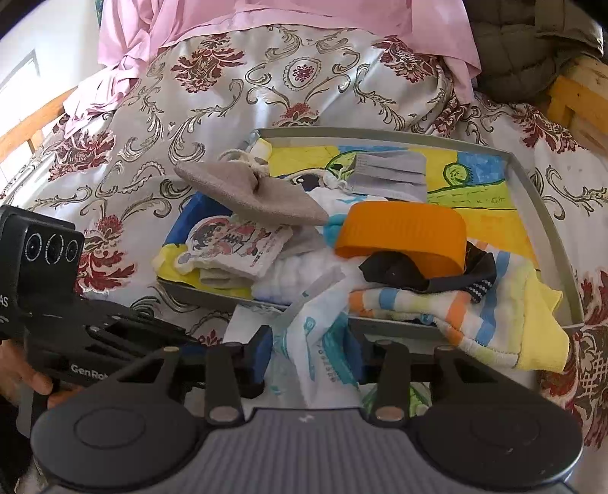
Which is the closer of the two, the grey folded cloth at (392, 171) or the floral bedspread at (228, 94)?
Looks like the grey folded cloth.
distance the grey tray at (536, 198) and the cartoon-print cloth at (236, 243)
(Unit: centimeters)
About 31.5 centimeters, straight-line.
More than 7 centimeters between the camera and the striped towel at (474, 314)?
Yes
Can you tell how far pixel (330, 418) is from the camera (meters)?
Somewhere near 0.054 meters.
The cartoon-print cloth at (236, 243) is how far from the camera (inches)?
Roughly 8.6 inches from the viewpoint.
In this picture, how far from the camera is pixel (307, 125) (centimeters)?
The camera is 35.9 centimeters from pixel (307, 125).
